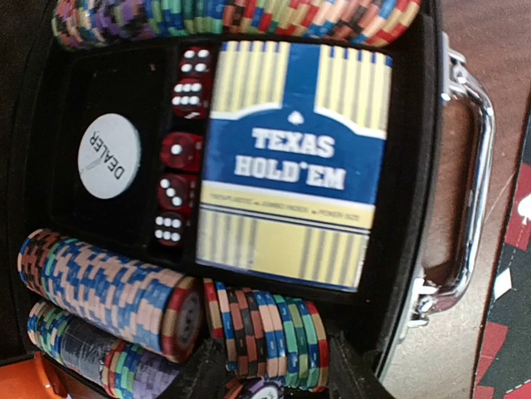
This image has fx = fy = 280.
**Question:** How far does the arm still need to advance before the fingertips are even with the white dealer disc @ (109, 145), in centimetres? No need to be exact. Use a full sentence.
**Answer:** In the pointing direction, the distance still to close between the jaws and the white dealer disc @ (109, 145) is 7 cm.

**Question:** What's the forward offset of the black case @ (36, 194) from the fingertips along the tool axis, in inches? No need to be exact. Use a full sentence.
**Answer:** The forward offset of the black case @ (36, 194) from the gripper's fingertips along the gripper's axis is 2 in.

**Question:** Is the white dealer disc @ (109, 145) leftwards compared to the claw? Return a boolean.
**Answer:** true

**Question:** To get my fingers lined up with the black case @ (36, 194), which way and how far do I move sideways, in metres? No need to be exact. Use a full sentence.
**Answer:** The horizontal offset in the image from the tool tip to the black case @ (36, 194) is 0.14 m left.

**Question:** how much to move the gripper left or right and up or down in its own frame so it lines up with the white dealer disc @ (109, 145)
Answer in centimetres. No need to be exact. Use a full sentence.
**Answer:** The alignment correction needed for the white dealer disc @ (109, 145) in the gripper's own frame is 9 cm left and 6 cm up.

